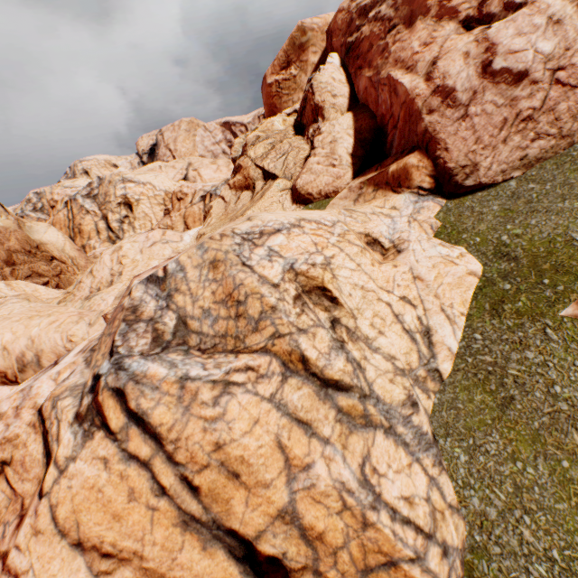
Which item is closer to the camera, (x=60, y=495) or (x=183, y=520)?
(x=183, y=520)

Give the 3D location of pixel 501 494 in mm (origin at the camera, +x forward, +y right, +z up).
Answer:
(2850, 2097, -2026)

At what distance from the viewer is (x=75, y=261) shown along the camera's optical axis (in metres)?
23.8

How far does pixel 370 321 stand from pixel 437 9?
6.57 m

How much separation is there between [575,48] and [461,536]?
695 centimetres

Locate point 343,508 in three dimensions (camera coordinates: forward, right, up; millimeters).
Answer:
(2662, 503, -2026)

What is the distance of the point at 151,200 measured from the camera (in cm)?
4172

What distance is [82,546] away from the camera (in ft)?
9.64

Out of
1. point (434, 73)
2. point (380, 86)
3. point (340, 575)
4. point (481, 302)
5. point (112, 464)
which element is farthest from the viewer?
point (380, 86)

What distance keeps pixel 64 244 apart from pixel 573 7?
29.9m

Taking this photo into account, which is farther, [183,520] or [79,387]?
[79,387]

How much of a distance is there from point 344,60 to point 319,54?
2.27m

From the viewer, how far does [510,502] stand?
9.14 ft

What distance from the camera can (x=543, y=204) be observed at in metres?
4.25

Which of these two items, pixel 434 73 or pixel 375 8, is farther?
pixel 375 8

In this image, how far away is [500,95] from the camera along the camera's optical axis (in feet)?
15.9

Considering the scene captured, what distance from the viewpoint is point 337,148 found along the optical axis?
23.4ft

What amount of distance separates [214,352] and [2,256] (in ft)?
72.8

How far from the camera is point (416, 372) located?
3693mm

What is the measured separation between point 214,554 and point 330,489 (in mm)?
1322

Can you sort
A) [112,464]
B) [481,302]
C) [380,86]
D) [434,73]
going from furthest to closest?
1. [380,86]
2. [434,73]
3. [481,302]
4. [112,464]

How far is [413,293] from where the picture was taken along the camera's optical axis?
162 inches

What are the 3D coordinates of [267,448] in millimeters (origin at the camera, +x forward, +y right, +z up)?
(2777, -204, -1532)
